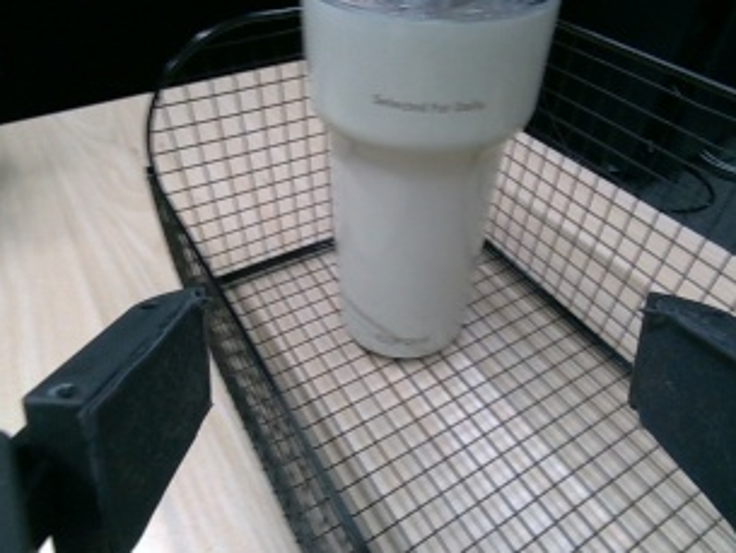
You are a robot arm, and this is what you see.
[INFO] range to the spot at (401, 517): 24 centimetres.
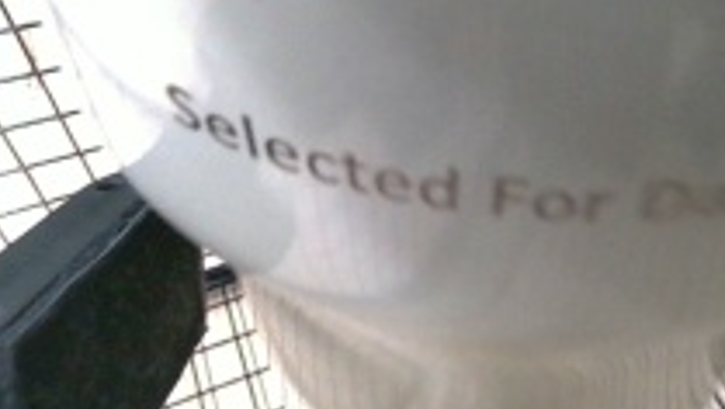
[INFO] range to the spot at (248, 383): 22 centimetres.
